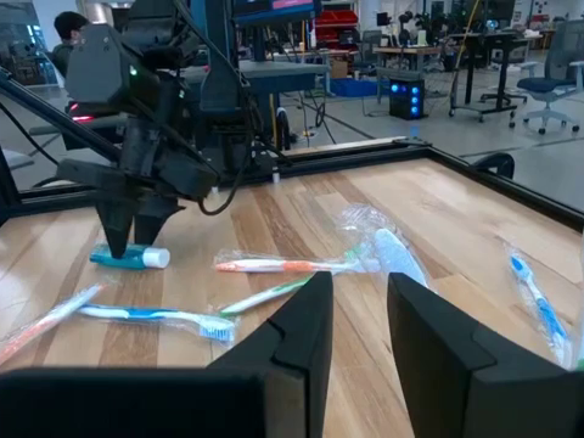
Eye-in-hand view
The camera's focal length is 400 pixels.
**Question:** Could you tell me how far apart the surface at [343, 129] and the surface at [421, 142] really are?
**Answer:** 388.0 cm

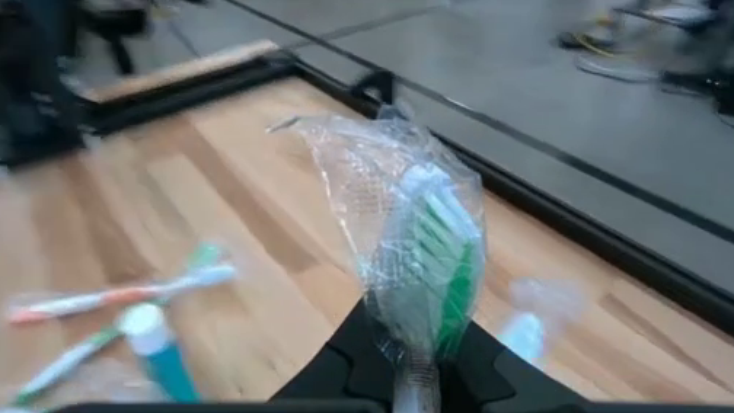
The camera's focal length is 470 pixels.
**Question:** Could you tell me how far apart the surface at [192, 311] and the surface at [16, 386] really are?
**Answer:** 12.9 cm

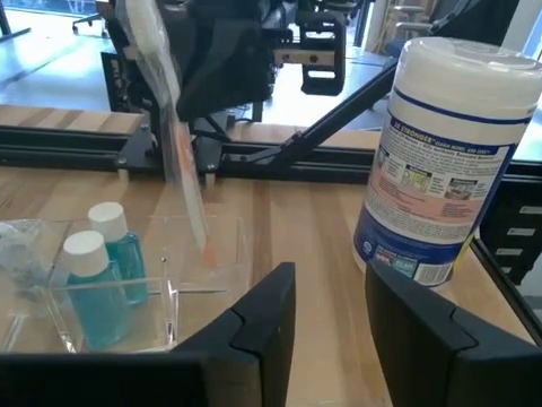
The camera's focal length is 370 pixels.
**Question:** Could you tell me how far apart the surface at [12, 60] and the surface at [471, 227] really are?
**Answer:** 397.5 cm

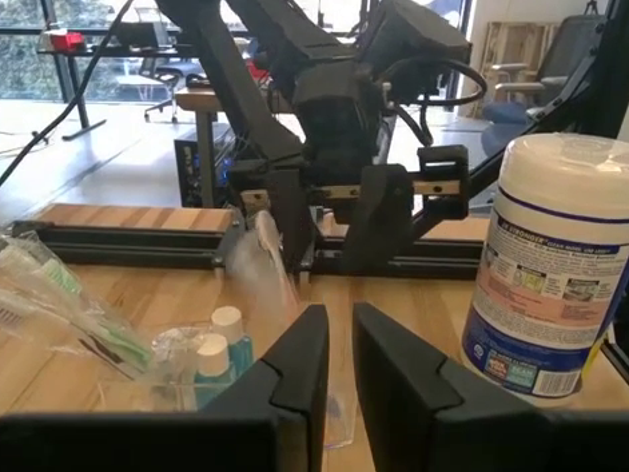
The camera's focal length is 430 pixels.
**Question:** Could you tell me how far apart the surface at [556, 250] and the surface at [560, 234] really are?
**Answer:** 1.2 cm

